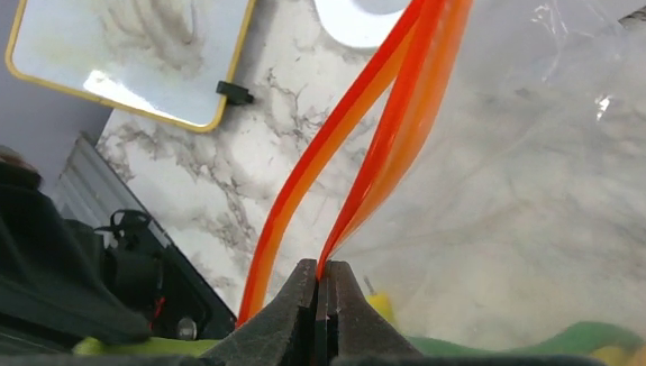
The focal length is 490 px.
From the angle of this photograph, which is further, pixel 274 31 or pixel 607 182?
pixel 274 31

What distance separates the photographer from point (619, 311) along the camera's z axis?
282 millimetres

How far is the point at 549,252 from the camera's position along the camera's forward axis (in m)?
0.313

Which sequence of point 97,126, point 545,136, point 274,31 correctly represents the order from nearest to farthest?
point 545,136 → point 274,31 → point 97,126

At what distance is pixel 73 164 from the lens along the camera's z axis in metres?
0.718

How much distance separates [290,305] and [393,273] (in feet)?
0.940

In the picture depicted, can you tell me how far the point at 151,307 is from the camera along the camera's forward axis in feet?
1.759

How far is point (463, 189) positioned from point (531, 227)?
57mm

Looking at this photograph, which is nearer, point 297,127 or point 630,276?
point 630,276

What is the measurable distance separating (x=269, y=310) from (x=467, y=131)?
0.298m

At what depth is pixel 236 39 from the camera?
1.656 ft

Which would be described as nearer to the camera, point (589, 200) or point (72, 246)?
point (72, 246)

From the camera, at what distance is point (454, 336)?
33.9 centimetres

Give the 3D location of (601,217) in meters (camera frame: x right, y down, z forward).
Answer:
(0.177, 0.022, 0.298)

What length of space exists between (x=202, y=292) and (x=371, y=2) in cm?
34.8

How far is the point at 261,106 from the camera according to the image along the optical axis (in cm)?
50.7

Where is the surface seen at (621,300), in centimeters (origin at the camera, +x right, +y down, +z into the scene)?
(18.2, 7.1, 28.2)

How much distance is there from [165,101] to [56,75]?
4.12 inches

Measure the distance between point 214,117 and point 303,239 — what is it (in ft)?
0.536

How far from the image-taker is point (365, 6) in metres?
0.264

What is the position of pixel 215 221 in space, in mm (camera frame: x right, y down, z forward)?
(-112, 41, 515)

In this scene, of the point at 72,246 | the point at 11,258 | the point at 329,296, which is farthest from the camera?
the point at 72,246

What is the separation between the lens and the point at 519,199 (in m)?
0.331
